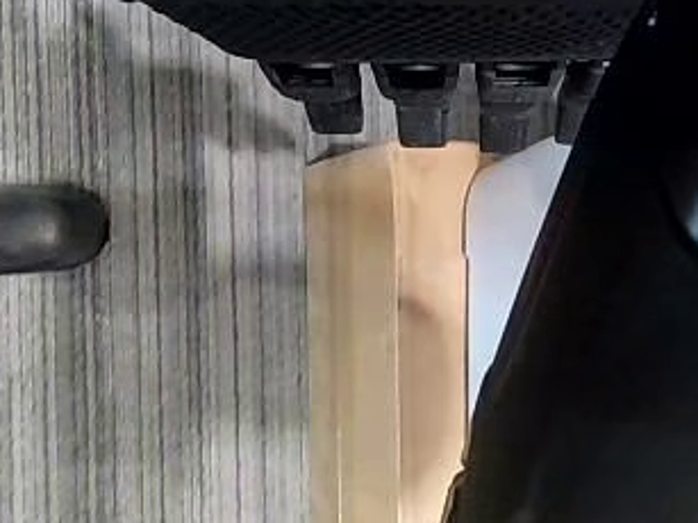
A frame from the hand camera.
Query: From the camera, how far is the surface at (555, 242), in metres?
Result: 0.071
Query: Where along the depth axis is the surface at (273, 146), counting from the camera, in metres?
Result: 0.648
Query: Can you tell how far the surface at (467, 274) is from the camera, in metres?
Result: 0.502
Query: Camera-to-surface at (169, 78) range, in metres?
Result: 0.613
Query: Estimate the distance that separates the surface at (205, 289) and the surface at (273, 146). Answer in metres.
Result: 0.139
Query: How far does the camera sit from the surface at (187, 339), in metres?
Result: 0.638
